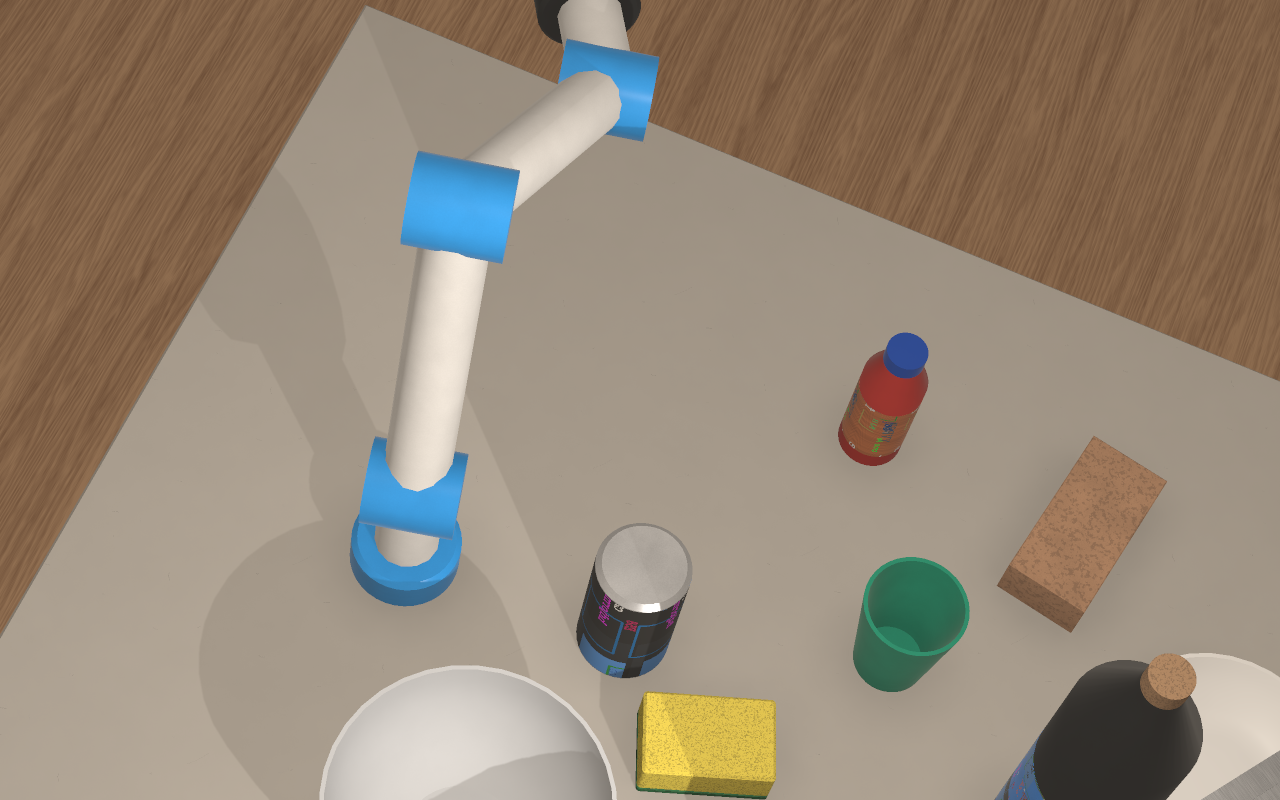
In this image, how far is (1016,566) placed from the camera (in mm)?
1971

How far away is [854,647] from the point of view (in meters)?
1.95

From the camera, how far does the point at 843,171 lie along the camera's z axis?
301.3 cm

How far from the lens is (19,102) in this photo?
2.92 m

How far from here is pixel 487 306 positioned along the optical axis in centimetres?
206.0

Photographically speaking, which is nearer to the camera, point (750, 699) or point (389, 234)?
point (750, 699)

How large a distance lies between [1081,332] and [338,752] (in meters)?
0.69

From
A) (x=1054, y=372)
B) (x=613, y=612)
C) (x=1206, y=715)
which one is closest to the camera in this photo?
(x=613, y=612)

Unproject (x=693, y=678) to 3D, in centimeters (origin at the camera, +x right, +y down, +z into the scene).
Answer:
(3.8, 19.6, 193.8)

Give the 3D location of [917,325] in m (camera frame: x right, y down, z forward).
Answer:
(0.212, -0.057, 2.102)

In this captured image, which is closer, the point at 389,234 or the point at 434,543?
the point at 434,543

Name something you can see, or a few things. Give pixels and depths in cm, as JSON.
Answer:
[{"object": "box", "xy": [1081, 534], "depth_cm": 199.1}, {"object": "bottle", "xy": [1116, 736], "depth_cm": 167.2}]

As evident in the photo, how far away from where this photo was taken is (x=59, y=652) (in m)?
1.89

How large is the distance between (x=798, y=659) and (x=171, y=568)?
0.45 meters

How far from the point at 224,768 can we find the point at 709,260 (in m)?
0.55

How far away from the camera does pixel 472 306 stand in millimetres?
1735

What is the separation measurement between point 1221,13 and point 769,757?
159.6cm

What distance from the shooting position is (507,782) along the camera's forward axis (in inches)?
73.80
